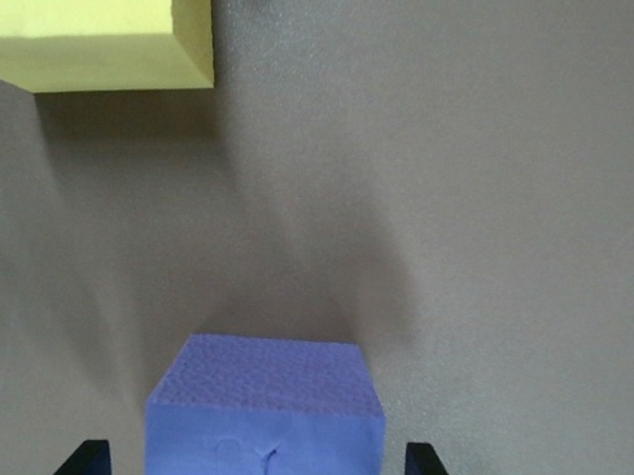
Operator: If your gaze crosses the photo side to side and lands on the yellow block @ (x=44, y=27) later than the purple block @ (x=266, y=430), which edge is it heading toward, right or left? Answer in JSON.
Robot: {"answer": "left"}
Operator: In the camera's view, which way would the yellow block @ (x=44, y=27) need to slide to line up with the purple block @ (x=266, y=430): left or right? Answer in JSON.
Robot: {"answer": "right"}
